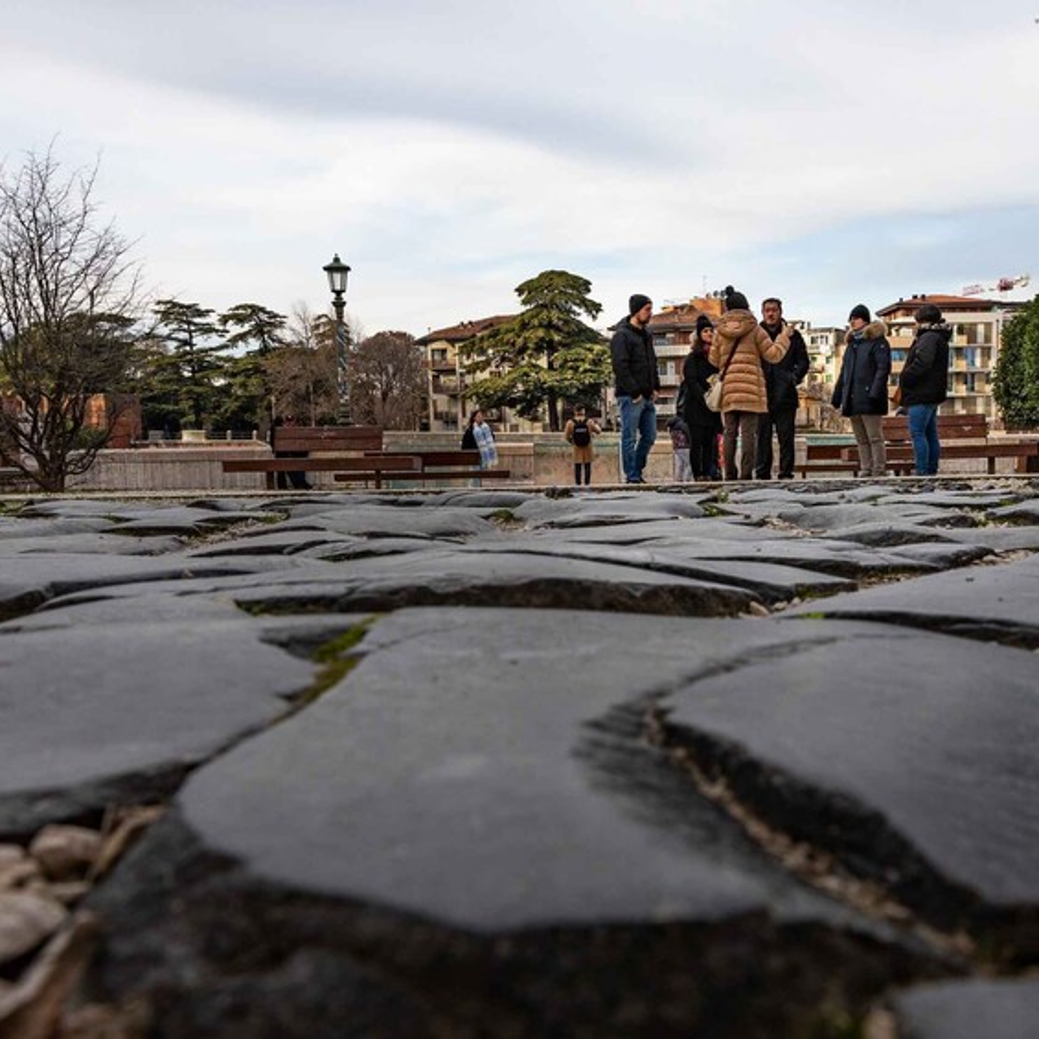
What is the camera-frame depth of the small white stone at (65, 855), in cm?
87.0
